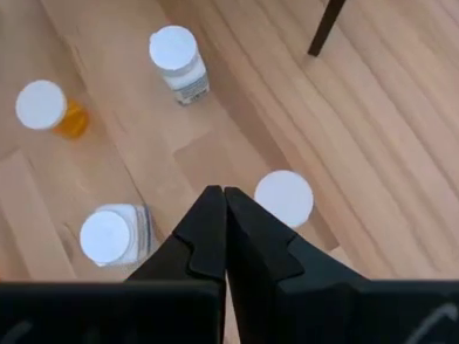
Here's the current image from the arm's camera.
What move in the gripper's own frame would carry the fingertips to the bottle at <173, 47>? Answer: Left: 2.4 cm, up: 1.4 cm, forward: 21.8 cm.
